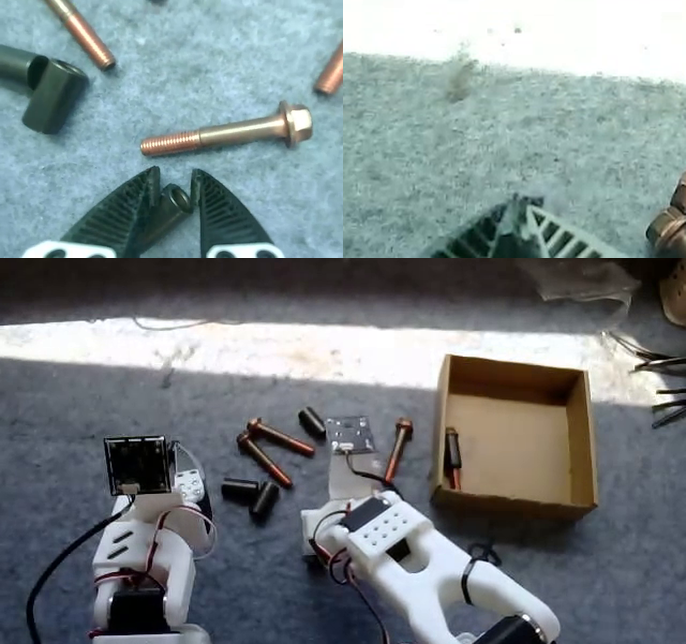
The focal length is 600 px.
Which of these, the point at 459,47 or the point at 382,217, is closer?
the point at 382,217

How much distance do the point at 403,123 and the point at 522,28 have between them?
8.1cm

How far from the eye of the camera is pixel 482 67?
0.289 m

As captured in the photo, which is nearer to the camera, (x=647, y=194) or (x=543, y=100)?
(x=647, y=194)

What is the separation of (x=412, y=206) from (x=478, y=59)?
0.085 metres

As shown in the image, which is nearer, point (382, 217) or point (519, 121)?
point (382, 217)

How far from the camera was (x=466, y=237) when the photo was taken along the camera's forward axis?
0.121 m

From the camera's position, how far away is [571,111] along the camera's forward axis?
0.881 feet

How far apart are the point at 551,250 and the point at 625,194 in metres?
0.129

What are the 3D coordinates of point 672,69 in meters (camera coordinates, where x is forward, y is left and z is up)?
(0.282, -0.075, 0.028)

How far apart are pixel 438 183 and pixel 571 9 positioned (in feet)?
0.403

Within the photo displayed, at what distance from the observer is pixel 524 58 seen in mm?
292

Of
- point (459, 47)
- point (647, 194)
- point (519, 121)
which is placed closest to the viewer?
point (647, 194)

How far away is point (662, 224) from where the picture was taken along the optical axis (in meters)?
0.215

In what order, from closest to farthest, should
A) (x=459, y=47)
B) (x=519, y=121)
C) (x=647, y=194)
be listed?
(x=647, y=194), (x=519, y=121), (x=459, y=47)

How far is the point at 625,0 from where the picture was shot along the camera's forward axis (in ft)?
1.037

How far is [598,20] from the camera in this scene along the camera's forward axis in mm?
307

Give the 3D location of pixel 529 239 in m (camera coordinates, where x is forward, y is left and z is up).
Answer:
(0.122, -0.003, -0.022)

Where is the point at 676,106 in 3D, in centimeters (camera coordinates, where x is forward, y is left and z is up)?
(26.8, -7.3, 1.0)

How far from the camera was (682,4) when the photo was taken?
0.312 m

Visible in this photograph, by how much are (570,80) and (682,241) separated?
0.098m

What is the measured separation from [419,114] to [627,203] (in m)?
0.101

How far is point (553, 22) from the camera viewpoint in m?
0.308
